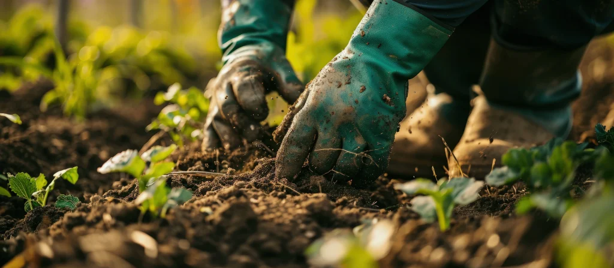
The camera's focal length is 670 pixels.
Of the vegetable seedling seen at (543, 174) and the dry grass blade seen at (197, 173), the one sitting further away is the dry grass blade.
Measured from the camera, the sunlit leaf seen at (125, 163) is 68.9 cm away.
The leather work boot seen at (518, 105) appears at a camera distance of 117.2 cm.
Looking at the point at (268, 59) and the point at (292, 171), what sits nearer the lens is the point at (292, 171).
The straight-line distance between the sunlit leaf seen at (125, 163) and the leather work boot seen at (518, 105) is 74.4 cm.
Comparing the point at (596, 14) with the point at (390, 41), the object at greater depth is the point at (596, 14).
The Euclidean distance from the dry grass blade seen at (197, 173) to the vegetable seedling seen at (543, 174) measures 45.9 cm.
The direct distance between the point at (390, 41) and the point at (596, 14) works out to 38.5 cm.
